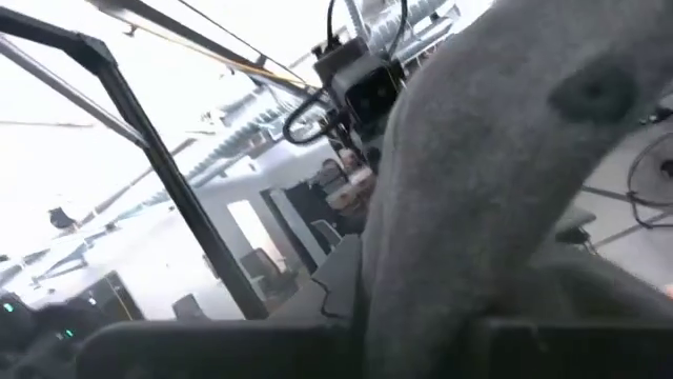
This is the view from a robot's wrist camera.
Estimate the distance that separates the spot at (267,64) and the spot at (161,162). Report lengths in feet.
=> Between the spot at (267,64) and the spot at (161,162), the distance is 7.0ft.
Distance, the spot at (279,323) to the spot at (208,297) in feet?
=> The distance separating the spot at (279,323) and the spot at (208,297) is roughly 17.8ft.
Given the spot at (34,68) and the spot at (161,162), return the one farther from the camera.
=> Ranking the spot at (34,68) and the spot at (161,162) by depth, the farther comes out as the spot at (161,162).
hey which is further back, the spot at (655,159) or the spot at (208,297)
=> Of the spot at (655,159) and the spot at (208,297), the more remote from the camera is the spot at (208,297).
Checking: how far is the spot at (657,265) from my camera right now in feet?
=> The z-distance from the camera to the spot at (657,265) is 6.5ft.
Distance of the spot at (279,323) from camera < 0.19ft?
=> Yes.
